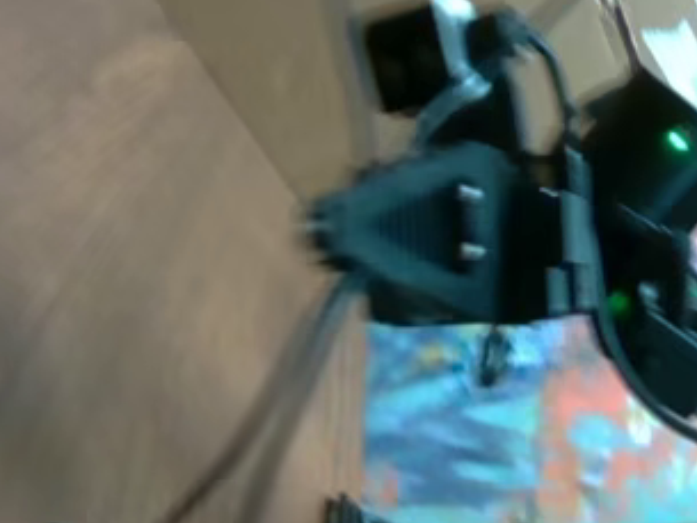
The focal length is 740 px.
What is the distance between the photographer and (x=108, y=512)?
1.390 ft

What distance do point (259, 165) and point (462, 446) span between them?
1.970 ft

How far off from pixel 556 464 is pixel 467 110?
105.6 centimetres

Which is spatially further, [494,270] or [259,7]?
[259,7]

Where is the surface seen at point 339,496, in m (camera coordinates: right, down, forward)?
(-0.007, 0.206, 0.646)

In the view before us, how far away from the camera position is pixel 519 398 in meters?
1.14

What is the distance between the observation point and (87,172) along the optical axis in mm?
566

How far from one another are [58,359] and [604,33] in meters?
0.68

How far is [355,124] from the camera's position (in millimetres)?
904

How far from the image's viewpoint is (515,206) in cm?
27.7

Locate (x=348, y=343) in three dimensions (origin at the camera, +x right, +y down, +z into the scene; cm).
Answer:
(0.3, 9.6, 86.7)

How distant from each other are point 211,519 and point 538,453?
0.83m

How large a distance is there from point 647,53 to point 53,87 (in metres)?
0.63

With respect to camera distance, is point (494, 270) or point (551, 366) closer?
point (494, 270)

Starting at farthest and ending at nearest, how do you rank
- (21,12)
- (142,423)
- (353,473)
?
1. (353,473)
2. (21,12)
3. (142,423)

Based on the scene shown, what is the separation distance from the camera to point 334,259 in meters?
0.23

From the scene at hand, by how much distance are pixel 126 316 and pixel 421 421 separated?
2.414ft

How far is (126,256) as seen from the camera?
558 mm

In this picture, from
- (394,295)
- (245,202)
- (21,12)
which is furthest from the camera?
(245,202)

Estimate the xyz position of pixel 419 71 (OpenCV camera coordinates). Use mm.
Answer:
(28, -73, 290)

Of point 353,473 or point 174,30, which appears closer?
point 353,473

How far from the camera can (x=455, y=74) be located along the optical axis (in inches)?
11.17

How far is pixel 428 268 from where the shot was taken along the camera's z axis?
0.816 feet
